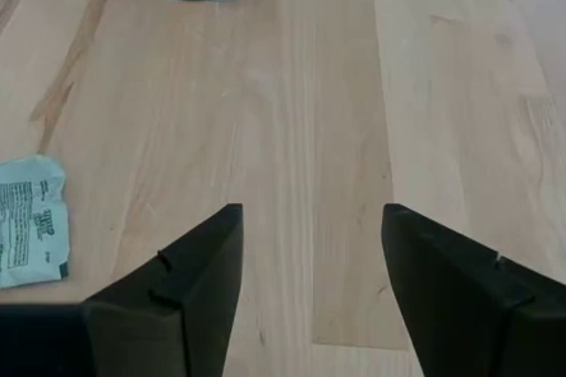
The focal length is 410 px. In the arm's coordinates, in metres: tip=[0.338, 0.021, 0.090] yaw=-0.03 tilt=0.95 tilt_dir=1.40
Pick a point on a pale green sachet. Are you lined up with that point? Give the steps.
Pale green sachet: at (23, 183)
Going straight down, the gripper lands at: (254, 303)
Error right in the picture ≈ -0.111 m
Error up in the picture ≈ 0.046 m
Picture right, in the arm's axes = (cos(yaw), sin(yaw)) = (cos(-0.03), sin(-0.03)) = (1.000, -0.030)
Picture up, in the arm's axes = (-sin(yaw), cos(yaw)) = (0.030, 1.000)
Move = error right × picture right + error up × picture up = -0.111 × (1.000, -0.030) + 0.046 × (0.030, 1.000) = (-0.110, 0.049) m
Target = tip + move = (0.338, 0.021) + (-0.110, 0.049) = (0.228, 0.070) m
Distance to move = √((-0.110)² + 0.049²) = 0.120 m
Lined up (within 0.02 m)? 0.120 ≥ 0.02, so no
